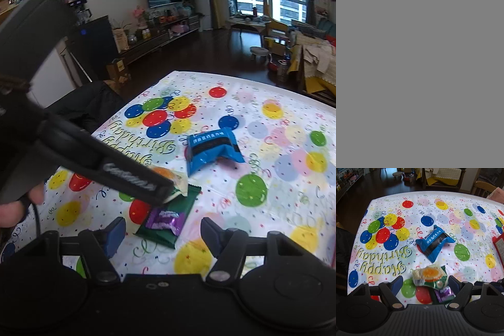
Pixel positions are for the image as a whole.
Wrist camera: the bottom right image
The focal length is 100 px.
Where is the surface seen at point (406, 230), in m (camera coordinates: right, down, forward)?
(-0.038, -0.060, 0.267)

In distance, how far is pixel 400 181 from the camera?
190.5cm

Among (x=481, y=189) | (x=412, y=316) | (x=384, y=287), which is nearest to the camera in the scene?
(x=412, y=316)

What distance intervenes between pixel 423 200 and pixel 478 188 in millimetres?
658

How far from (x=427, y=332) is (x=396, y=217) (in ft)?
1.009

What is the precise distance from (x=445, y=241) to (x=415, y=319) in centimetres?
19.2

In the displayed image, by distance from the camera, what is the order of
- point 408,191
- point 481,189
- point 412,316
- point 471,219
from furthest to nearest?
point 408,191
point 481,189
point 471,219
point 412,316

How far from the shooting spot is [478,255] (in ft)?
0.783

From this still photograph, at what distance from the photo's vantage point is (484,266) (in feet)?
0.734

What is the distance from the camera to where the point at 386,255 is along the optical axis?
0.761 feet

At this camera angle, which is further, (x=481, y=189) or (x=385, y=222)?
(x=481, y=189)

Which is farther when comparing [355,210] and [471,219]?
[355,210]

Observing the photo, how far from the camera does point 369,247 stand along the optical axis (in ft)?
0.784

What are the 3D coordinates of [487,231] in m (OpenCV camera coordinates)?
(0.245, -0.077, 0.284)

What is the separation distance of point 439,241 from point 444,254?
0.138ft

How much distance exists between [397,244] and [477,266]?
8.60 inches

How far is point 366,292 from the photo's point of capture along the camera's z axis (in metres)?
0.073

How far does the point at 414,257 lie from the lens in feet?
0.758

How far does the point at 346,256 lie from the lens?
1.017 ft

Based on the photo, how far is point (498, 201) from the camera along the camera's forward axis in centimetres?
57.1

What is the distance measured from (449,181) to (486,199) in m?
1.502

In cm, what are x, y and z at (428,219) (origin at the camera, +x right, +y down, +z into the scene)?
(2.4, -10.1, 28.9)

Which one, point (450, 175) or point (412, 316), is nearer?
point (412, 316)
